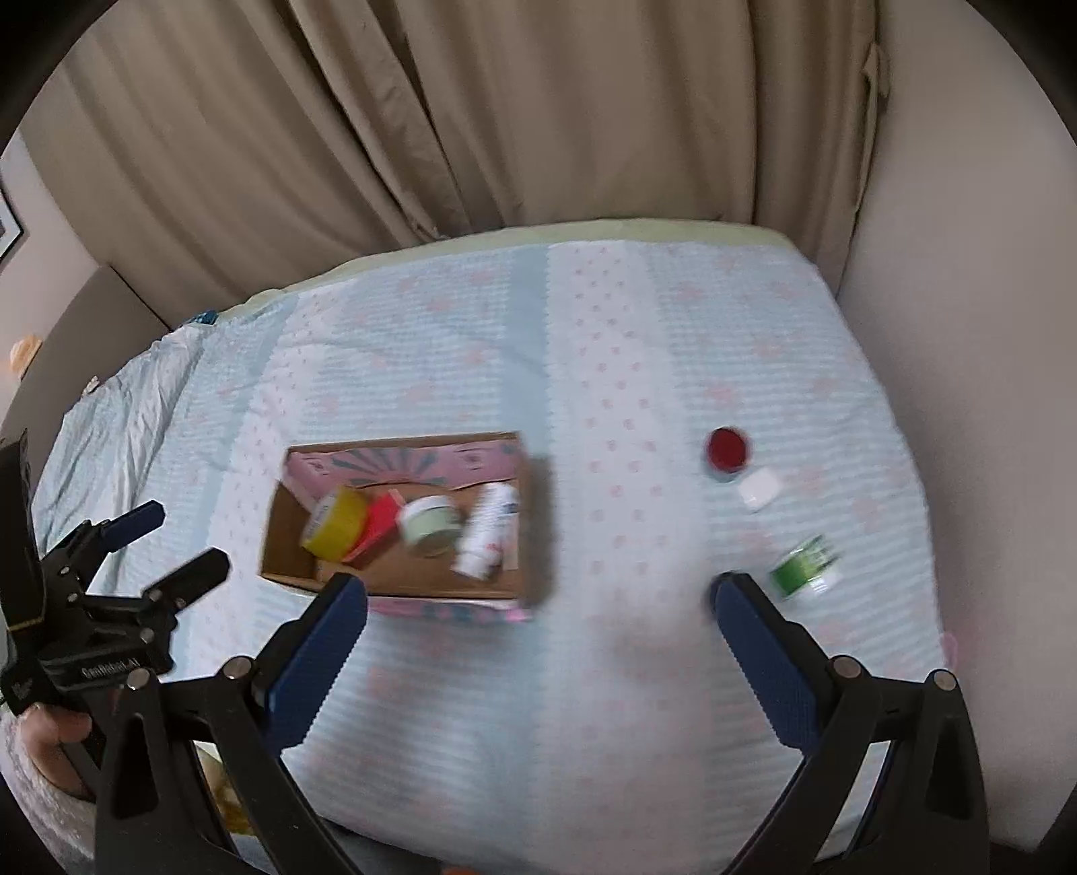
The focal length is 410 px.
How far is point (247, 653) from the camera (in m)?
0.420
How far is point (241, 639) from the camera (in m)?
0.431
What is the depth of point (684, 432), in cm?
47.9
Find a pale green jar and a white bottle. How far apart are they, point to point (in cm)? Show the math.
Pale green jar: pixel (427, 521), depth ≈ 42.2 cm
White bottle: pixel (488, 528), depth ≈ 42.0 cm
Gap across the image ≈ 6.5 cm
Depth gap = 42.2 - 42.0 = 0.2 cm
Distance = sqrt(gap across the image^2 + depth gap^2) = sqrt(6.5^2 + 0.2^2) = 6.5 cm
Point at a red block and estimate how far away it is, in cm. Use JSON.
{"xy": [377, 521], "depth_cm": 45.9}
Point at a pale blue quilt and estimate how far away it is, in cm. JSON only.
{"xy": [606, 350], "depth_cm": 55.4}
